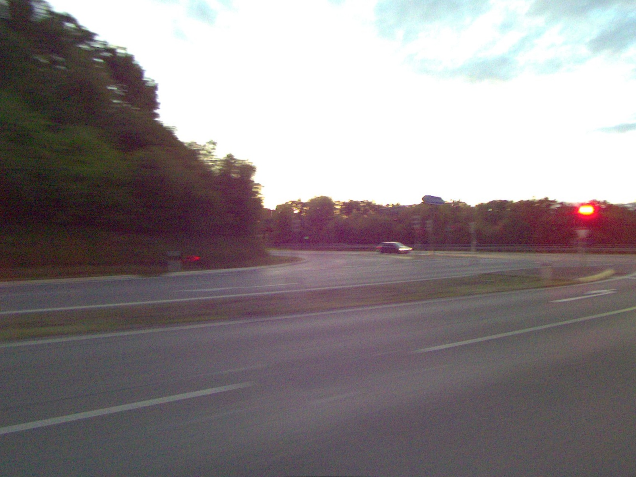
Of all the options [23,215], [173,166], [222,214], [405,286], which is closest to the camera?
[405,286]

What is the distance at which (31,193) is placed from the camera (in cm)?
1855

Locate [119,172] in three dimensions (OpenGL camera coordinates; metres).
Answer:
(-10.91, 3.50, -21.89)

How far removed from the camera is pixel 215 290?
13.2 metres

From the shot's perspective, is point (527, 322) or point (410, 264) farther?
point (410, 264)

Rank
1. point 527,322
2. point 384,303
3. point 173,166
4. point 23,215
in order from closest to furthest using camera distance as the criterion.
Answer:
point 527,322, point 384,303, point 23,215, point 173,166

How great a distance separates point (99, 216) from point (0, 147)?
16.9ft

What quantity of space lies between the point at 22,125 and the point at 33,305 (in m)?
15.9

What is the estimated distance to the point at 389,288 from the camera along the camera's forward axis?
14561mm

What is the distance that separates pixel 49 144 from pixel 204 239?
980 centimetres

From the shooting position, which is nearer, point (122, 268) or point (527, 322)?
point (527, 322)

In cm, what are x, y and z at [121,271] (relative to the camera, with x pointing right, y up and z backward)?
(-979, -157, -1977)

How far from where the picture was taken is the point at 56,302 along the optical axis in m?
10.4

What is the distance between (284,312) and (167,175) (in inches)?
648

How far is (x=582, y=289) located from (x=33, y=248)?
2294cm

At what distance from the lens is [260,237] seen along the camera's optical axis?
34.7 m

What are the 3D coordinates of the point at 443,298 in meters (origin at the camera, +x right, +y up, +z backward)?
(3.82, -1.75, -11.78)

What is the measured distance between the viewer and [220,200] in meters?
26.8

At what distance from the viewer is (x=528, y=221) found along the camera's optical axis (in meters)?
60.0

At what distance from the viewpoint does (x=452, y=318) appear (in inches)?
333

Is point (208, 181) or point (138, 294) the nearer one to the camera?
point (138, 294)

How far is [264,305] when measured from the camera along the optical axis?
10.9 meters

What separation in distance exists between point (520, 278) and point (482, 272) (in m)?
4.60
